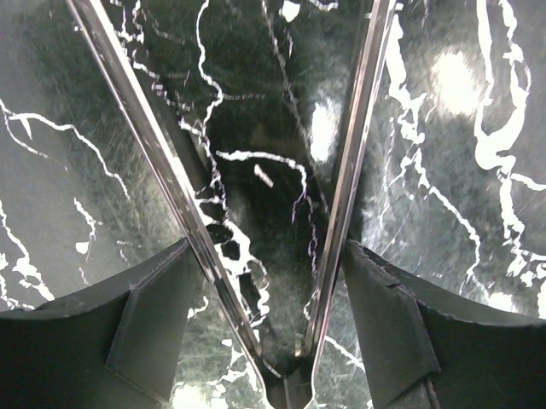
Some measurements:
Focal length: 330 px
* **depth reading for the surface at (215, 44):** 130 mm
* **the surface at (218, 239) camera depth:** 152 mm
* **distance camera to the surface at (130, 393):** 84 mm
* **depth of the surface at (262, 343):** 167 mm
